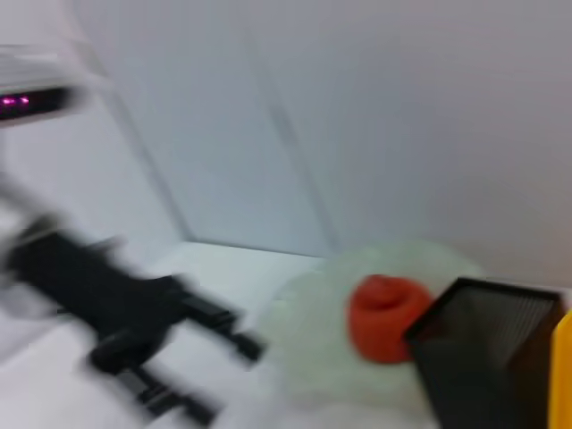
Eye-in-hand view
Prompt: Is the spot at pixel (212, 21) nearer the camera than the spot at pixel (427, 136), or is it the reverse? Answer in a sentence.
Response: That would be the spot at pixel (427, 136).

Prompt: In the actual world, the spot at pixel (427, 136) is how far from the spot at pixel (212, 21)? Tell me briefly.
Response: Somewhere around 11.9 inches.

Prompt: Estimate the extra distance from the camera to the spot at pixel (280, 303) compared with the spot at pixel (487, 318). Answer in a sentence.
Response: It's 8.2 inches farther away.

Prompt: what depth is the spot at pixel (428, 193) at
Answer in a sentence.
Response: Its depth is about 21.8 inches.

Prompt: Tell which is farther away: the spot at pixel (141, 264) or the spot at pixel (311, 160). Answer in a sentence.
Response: The spot at pixel (141, 264) sits farther back.

